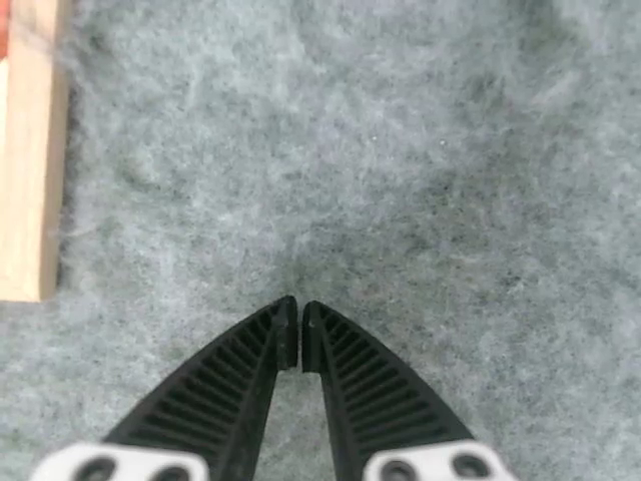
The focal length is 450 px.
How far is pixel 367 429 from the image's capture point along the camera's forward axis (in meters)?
0.084

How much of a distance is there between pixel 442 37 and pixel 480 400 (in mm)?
102

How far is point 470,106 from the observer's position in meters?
0.123

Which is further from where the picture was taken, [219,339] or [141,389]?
[141,389]

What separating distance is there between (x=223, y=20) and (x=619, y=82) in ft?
0.353

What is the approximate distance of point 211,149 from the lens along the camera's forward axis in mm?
119

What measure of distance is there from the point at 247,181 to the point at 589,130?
0.311 ft

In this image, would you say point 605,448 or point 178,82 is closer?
point 178,82

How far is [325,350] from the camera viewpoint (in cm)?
10.3

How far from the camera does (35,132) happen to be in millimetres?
106

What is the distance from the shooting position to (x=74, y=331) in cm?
12.1

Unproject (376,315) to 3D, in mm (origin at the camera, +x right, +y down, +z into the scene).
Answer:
(17, 23, 128)

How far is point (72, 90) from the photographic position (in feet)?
0.372

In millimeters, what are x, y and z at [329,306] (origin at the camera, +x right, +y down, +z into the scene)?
(4, 20, 125)

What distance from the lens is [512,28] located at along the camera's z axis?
12.0 centimetres

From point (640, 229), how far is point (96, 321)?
0.505ft

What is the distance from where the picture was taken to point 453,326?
130 millimetres

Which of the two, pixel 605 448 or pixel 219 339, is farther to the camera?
pixel 605 448

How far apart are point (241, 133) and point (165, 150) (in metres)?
0.020

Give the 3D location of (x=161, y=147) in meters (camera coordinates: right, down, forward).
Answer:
(-0.040, -0.022, 0.117)

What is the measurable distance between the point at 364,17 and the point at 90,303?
4.06 inches
